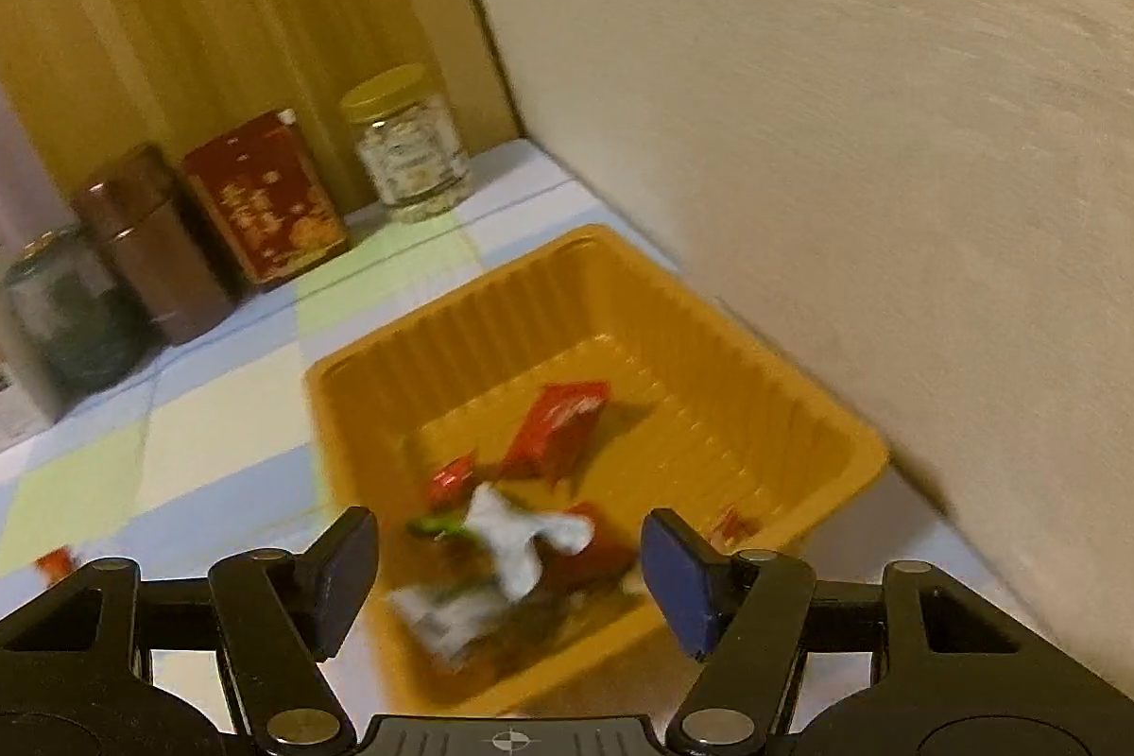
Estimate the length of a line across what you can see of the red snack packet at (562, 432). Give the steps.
Real size ≈ 3.6 cm
Opposite edges: (527, 414), (586, 445)
Apparent size = √((586 - 527)² + (445 - 414)²) = 67 px
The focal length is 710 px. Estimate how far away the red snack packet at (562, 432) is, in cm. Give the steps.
Distance = focal length · real size / apparent size = 710 · 3.6 / 67 = 38.1 cm
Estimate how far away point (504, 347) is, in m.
0.457
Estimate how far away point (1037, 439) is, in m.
0.204
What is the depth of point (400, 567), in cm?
31.9
